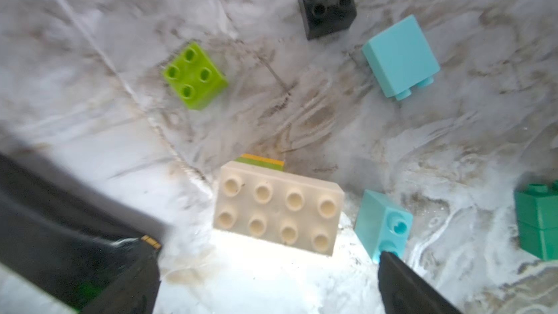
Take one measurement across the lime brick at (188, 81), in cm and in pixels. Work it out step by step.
True size ≈ 3.2 cm
Opposite edges: (176, 93), (212, 61)
Size in pixels = sqrt((212 - 176)^2 + (93 - 61)^2) = 48 px
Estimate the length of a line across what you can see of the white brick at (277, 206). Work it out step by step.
True size ≈ 6.2 cm
Opposite edges: (218, 194), (338, 220)
Size in pixels = sqrt((338 - 218)^2 + (220 - 194)^2) = 123 px
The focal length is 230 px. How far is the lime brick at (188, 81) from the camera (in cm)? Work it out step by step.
Depth = focal length * true size / size in pixels = 230 * 3.2 / 48 = 15.3 cm
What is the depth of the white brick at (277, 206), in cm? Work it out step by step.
Depth = focal length * true size / size in pixels = 230 * 6.2 / 123 = 11.6 cm
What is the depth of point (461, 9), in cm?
15.6
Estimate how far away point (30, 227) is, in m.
0.168
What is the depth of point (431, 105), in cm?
16.0
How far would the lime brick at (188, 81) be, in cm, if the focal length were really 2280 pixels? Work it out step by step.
Depth = focal length * true size / size in pixels = 2280 * 3.2 / 48 = 152.0 cm
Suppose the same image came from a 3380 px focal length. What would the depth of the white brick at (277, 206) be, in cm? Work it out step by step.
Depth = focal length * true size / size in pixels = 3380 * 6.2 / 123 = 170.4 cm
